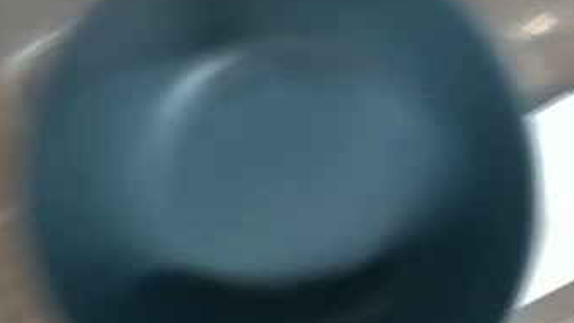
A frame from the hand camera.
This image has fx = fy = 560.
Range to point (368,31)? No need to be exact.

About 0.20 m.

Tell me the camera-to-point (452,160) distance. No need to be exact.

About 0.20 m from the camera.

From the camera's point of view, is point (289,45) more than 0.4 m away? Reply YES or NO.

NO

